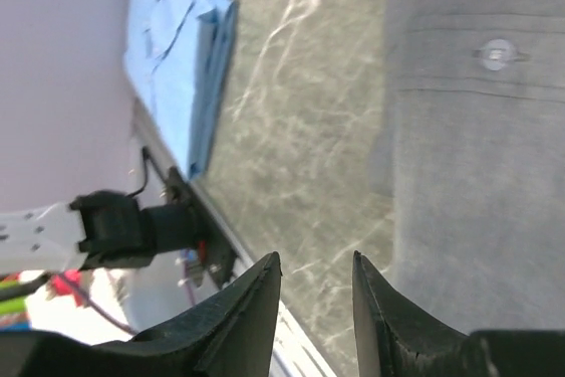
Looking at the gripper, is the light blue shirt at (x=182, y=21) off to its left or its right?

Hmm, left.

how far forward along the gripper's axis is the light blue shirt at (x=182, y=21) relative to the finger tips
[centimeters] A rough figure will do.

35 centimeters in the pointing direction.

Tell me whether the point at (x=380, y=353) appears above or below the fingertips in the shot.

In the shot, the point at (x=380, y=353) is below the fingertips.

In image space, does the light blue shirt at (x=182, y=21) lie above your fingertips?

Yes.

